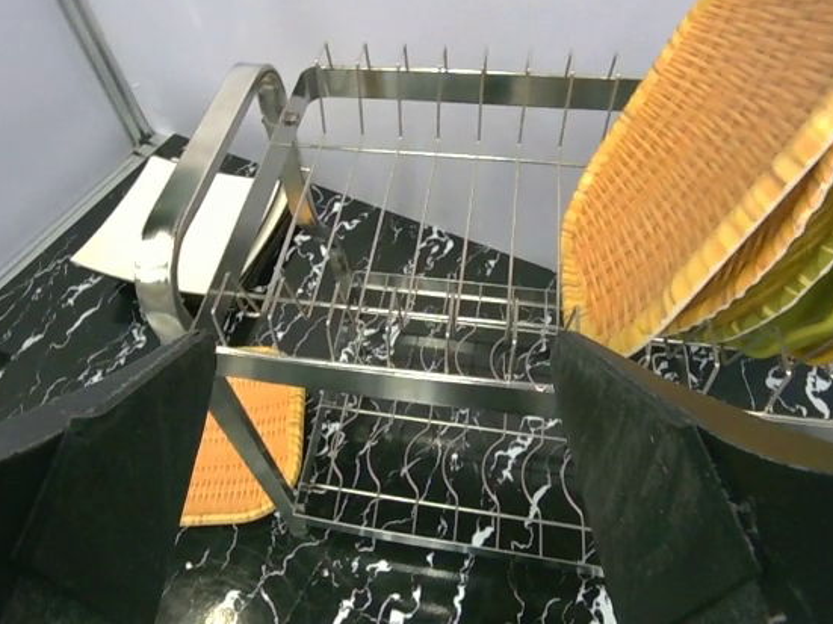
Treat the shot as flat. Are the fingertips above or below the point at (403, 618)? Above.
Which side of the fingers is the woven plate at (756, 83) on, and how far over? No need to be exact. Right: 17 centimeters.
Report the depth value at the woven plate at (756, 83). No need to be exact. Around 27 centimeters.
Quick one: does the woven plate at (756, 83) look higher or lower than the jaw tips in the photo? Higher.
